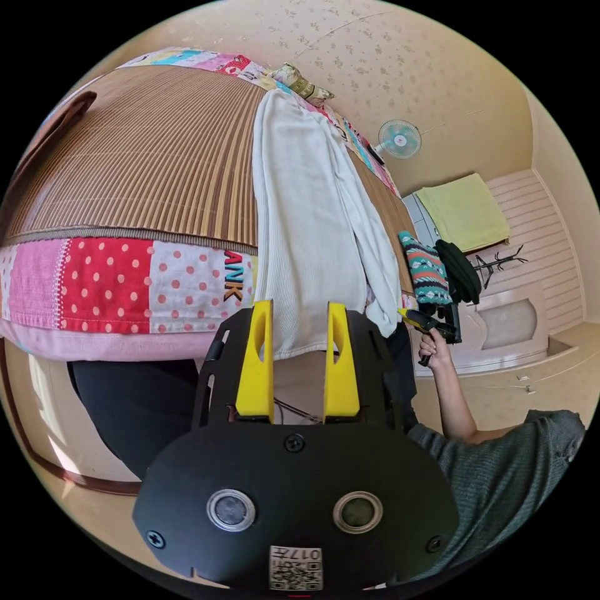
Between point [190, 384] and point [392, 339], the one that lies farther from the camera is point [392, 339].
The camera sees point [291, 310] at a depth of 0.312 metres.
Measured from the camera, the farther of point [283, 288] and point [324, 297] is point [324, 297].
The distance between the camera and point [400, 330] comes out to 0.711 metres.
The depth at point [267, 294] is 0.286 metres.
The vector from point [267, 294] to point [392, 339] has a length of 0.598 metres.
